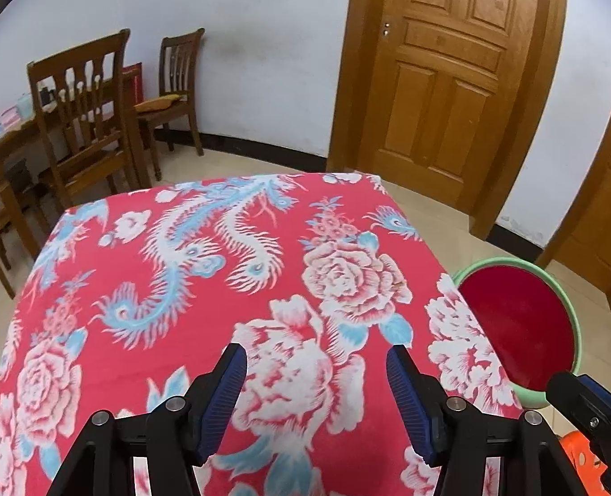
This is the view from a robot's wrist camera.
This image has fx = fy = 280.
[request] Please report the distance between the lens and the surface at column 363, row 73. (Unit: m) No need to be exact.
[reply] 1.2 m from the camera.
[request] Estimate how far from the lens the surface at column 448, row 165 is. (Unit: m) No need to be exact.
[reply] I'd estimate 1.4 m.
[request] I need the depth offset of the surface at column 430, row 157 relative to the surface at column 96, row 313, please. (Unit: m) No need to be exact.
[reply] It's 1.2 m deeper.
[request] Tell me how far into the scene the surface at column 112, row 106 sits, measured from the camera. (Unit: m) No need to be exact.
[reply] 0.8 m.
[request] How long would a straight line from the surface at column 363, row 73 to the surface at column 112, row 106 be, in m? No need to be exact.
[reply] I get 1.2 m.
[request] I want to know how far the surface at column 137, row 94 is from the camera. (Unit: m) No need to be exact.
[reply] That's 1.7 m.
